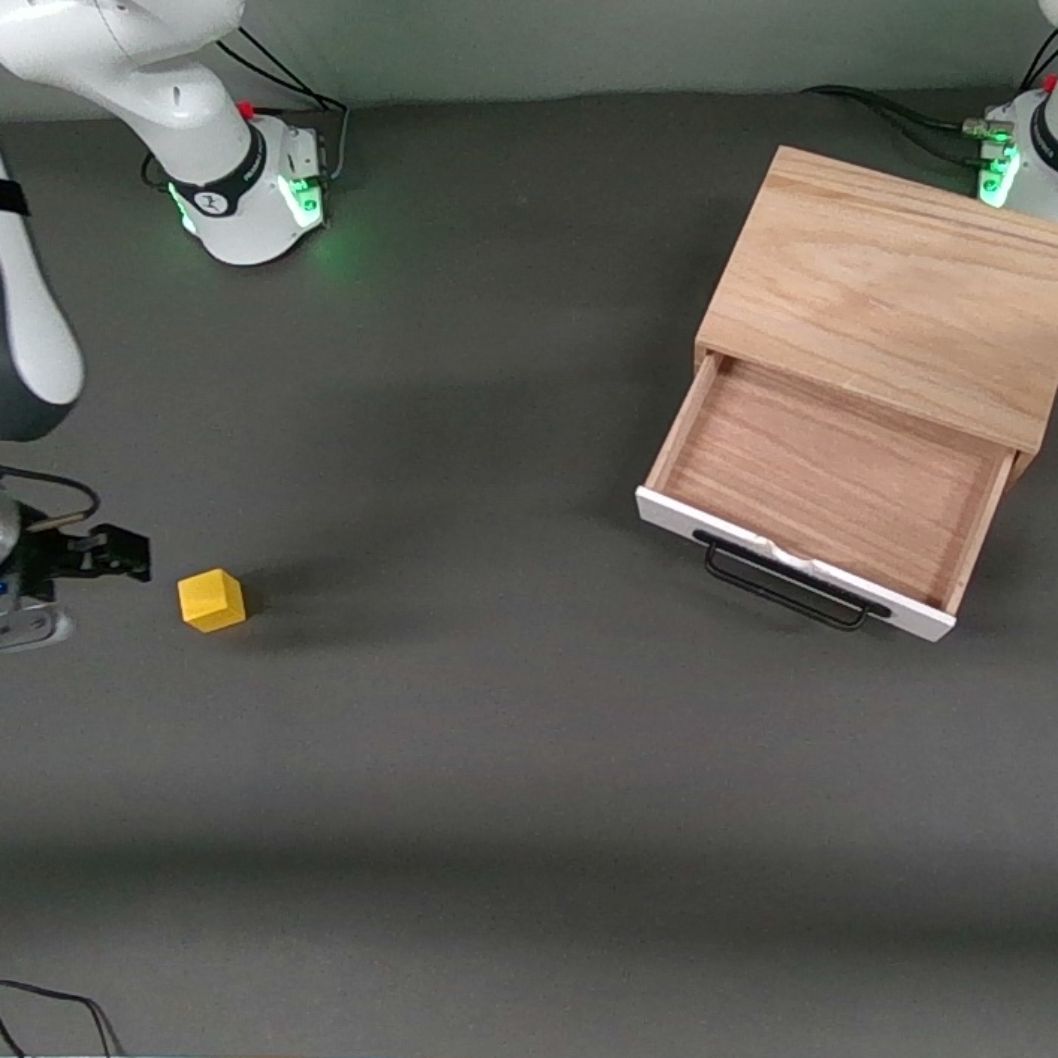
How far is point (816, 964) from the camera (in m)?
0.953
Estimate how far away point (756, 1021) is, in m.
0.936
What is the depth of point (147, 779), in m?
1.034
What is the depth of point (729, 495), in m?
1.001
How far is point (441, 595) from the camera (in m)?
1.101
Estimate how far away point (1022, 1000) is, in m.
0.933
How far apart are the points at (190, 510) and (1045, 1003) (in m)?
1.053
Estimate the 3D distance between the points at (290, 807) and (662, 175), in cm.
89.4
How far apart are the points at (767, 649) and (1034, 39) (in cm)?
86.9
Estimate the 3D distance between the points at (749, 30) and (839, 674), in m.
0.829
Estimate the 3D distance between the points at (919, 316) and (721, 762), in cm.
49.6
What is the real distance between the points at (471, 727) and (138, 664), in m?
0.382
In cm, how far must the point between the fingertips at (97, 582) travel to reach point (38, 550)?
14.4
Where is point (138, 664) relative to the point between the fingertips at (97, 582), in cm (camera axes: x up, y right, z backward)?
-9.9, -5.4, -18.2
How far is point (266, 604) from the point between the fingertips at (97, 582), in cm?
22.2
